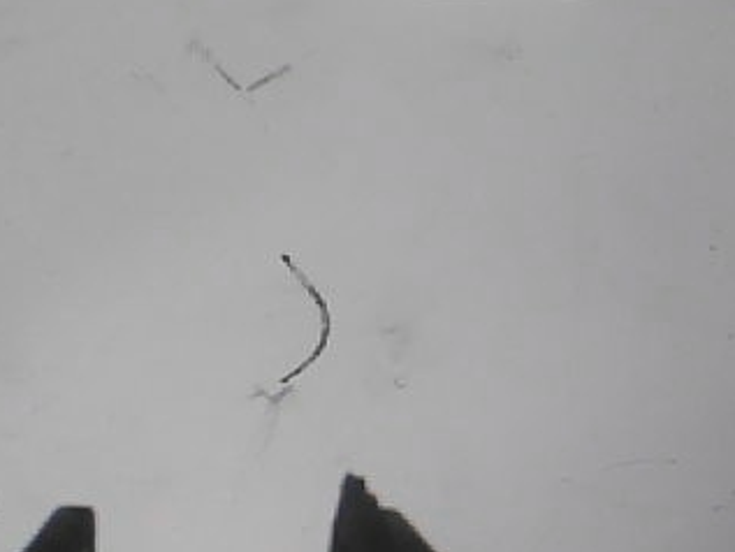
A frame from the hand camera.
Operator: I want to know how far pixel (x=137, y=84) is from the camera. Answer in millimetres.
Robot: 370
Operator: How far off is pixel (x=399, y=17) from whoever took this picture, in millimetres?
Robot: 390
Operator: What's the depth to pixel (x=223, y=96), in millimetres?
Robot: 371
